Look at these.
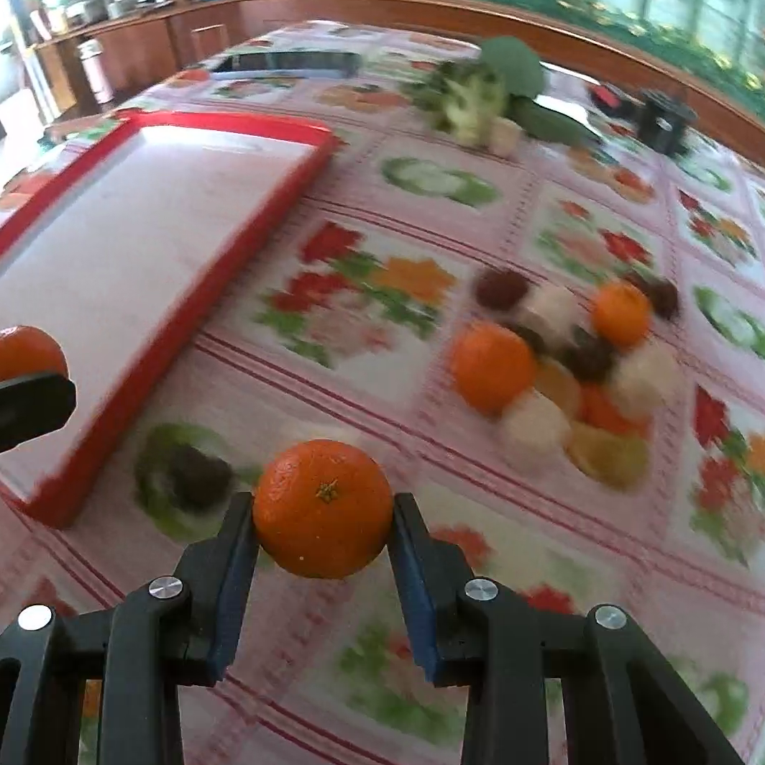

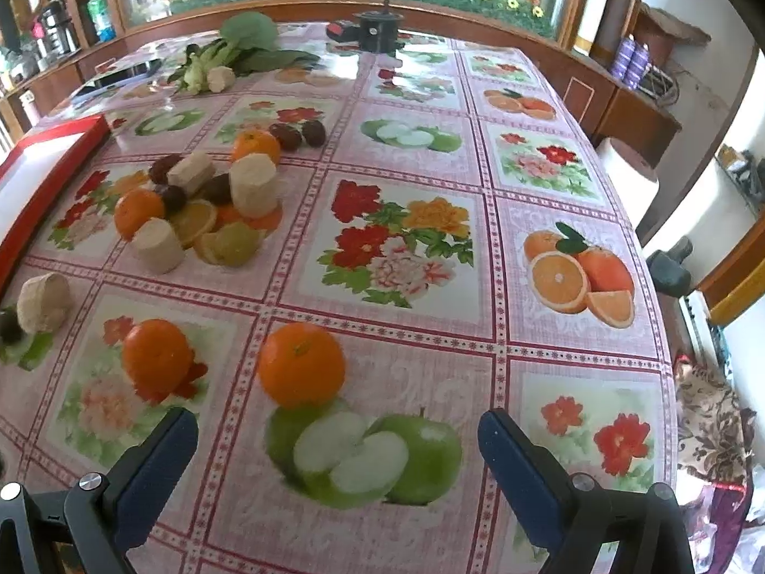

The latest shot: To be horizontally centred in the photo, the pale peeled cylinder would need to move right.
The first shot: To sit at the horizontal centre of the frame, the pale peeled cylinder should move left.
